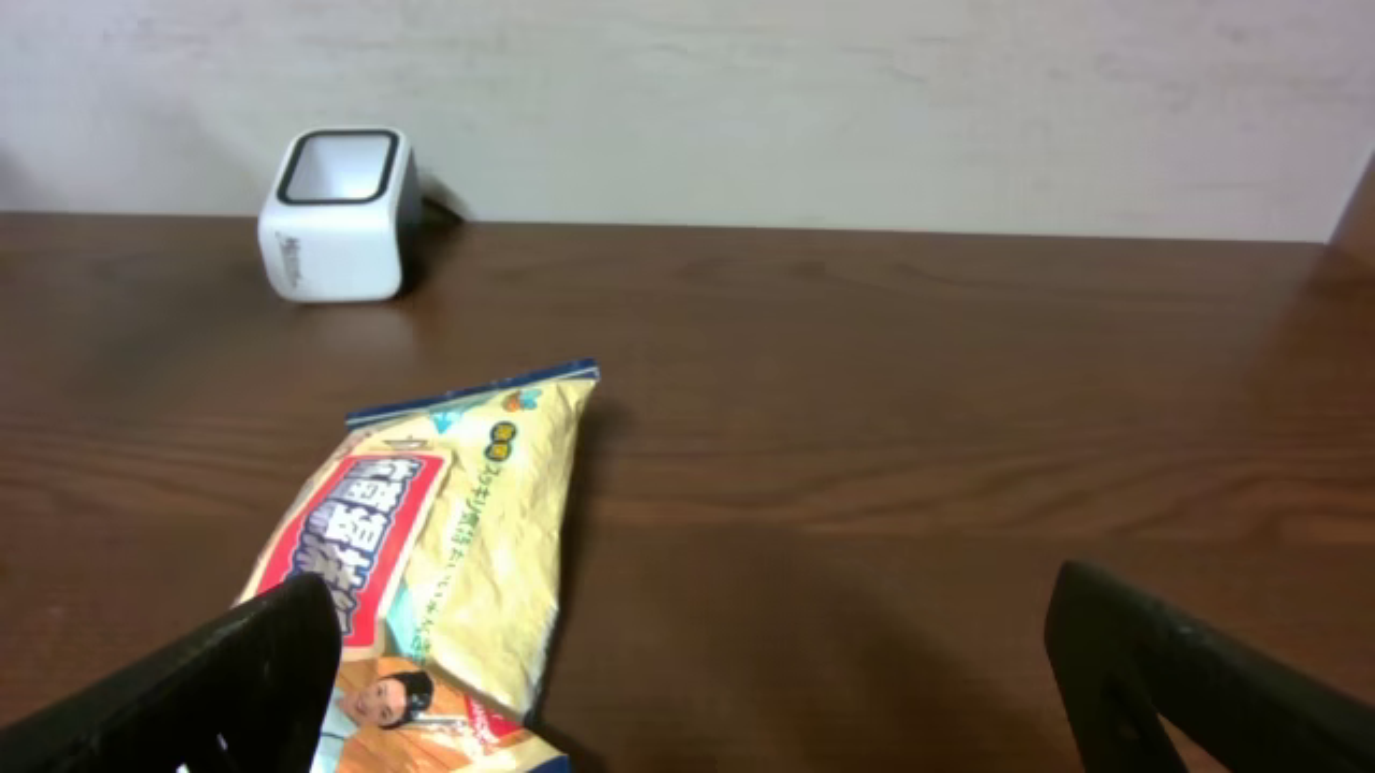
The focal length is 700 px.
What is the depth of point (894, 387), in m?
0.40
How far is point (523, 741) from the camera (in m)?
0.20
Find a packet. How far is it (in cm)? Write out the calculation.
Pixel: (422, 522)
Opposite edges: (264, 549), (558, 574)
Apparent size = sqrt((558 - 264)**2 + (574 - 549)**2) = 295 px
Physical size ~ 10.0 cm
Depth = focal length * physical size / apparent size = 700 * 10.0 / 295 = 23.7 cm
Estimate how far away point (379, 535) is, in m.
0.24
